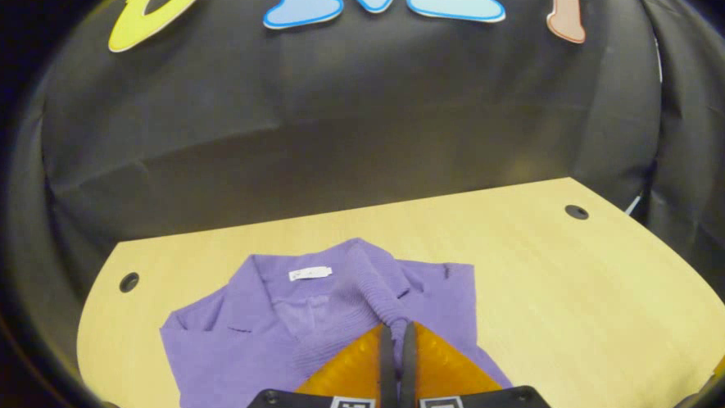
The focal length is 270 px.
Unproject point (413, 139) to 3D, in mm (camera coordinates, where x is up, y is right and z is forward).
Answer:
(124, 84, 425)

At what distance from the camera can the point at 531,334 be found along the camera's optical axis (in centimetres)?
20.5

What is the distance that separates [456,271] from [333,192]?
0.270m

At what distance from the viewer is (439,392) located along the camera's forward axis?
0.067 metres

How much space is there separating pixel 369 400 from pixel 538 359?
231mm

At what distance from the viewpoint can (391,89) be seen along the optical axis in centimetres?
36.9

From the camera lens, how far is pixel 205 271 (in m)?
0.356

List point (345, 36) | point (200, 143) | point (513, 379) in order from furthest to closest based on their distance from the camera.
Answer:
point (200, 143) → point (345, 36) → point (513, 379)

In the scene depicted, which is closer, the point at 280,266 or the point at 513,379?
the point at 513,379

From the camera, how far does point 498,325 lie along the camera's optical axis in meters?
0.227

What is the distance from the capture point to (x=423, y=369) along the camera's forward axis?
0.085 m

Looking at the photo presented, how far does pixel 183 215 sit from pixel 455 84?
1.972 feet

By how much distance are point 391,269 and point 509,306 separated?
6.01 inches

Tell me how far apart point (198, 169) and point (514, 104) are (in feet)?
2.003

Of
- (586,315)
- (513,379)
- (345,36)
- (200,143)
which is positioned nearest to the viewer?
(513,379)

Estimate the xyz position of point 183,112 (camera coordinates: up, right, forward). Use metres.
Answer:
(0.187, -0.331, 0.368)

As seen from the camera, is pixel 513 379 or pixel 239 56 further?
pixel 239 56

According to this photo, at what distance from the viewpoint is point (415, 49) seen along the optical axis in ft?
1.090

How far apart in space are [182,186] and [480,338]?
574 millimetres

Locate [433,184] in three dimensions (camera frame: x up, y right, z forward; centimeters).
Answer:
(4.2, 13.4, 48.3)

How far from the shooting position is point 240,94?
0.374 m

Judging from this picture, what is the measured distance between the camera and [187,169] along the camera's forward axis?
1.402 ft
